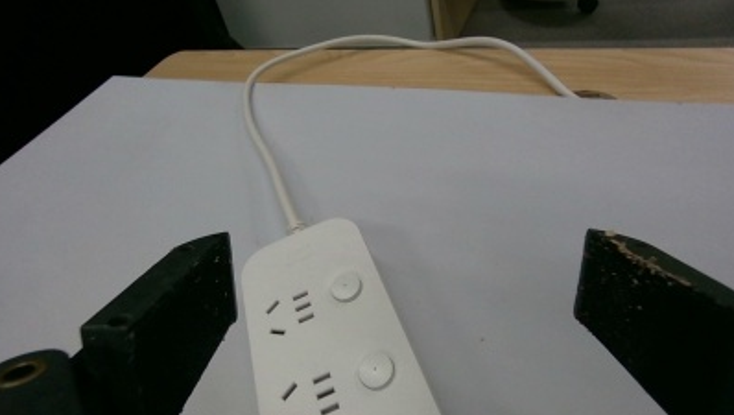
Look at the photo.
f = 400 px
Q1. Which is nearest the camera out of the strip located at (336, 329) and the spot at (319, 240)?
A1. The strip located at (336, 329)

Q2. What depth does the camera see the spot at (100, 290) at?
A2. 10.5 in

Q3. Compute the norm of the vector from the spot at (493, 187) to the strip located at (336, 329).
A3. 5.2 in

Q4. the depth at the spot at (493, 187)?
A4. 9.6 in

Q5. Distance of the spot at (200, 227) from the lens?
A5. 11.1 in

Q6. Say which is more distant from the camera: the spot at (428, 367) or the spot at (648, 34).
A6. The spot at (648, 34)

